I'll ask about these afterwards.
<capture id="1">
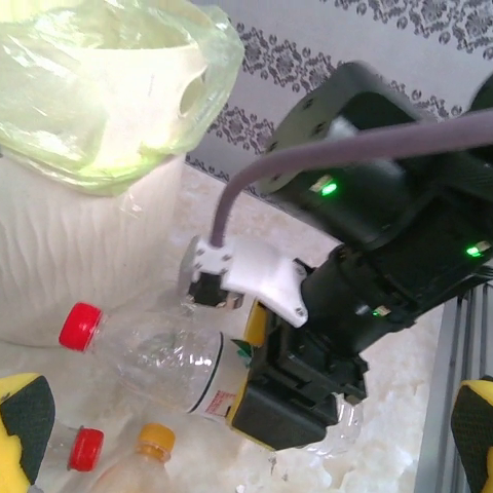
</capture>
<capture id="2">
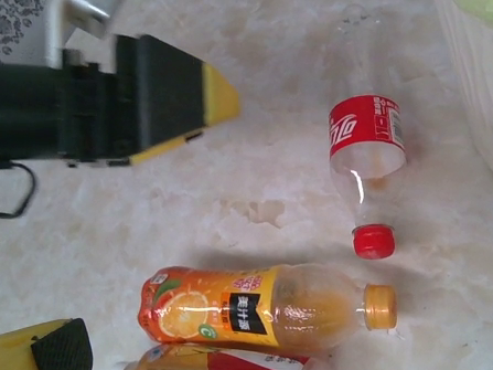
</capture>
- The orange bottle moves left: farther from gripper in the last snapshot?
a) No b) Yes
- b) Yes
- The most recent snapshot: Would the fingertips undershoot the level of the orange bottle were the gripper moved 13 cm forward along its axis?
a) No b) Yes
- b) Yes
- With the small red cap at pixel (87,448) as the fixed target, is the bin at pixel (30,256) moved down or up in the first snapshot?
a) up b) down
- b) down
